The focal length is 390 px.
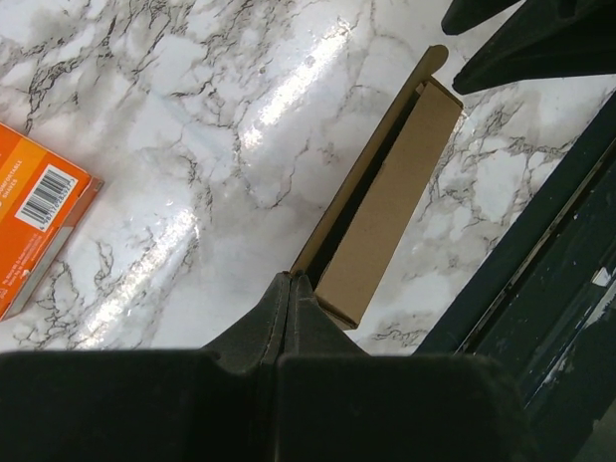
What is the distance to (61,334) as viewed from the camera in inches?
9.65

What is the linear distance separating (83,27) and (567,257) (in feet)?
1.27

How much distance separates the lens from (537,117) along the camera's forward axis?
0.30 m

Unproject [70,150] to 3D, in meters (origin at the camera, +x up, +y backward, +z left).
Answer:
(0.051, -0.246, 0.151)

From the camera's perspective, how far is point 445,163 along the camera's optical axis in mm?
289

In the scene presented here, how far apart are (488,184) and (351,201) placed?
170 mm

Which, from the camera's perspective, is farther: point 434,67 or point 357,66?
point 357,66

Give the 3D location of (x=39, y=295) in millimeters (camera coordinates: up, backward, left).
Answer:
(-40, -243, 169)

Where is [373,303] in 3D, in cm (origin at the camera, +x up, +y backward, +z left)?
(-5.2, -28.0, -4.7)

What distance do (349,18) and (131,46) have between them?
14.9cm

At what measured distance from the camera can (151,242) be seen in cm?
25.4

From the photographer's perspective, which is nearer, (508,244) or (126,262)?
(126,262)

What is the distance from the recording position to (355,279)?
15.9 centimetres

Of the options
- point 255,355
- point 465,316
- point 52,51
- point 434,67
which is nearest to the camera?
point 255,355

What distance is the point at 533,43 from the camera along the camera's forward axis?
0.453 ft

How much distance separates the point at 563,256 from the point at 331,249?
242mm

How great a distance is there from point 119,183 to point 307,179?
0.12m

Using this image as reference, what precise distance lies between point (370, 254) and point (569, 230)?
235 millimetres

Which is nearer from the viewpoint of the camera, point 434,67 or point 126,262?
point 434,67

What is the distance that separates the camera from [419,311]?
0.940 feet

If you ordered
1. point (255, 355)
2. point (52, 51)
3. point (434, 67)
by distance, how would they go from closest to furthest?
point (255, 355), point (434, 67), point (52, 51)

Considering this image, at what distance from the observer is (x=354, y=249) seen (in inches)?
6.35

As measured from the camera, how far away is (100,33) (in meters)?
0.25
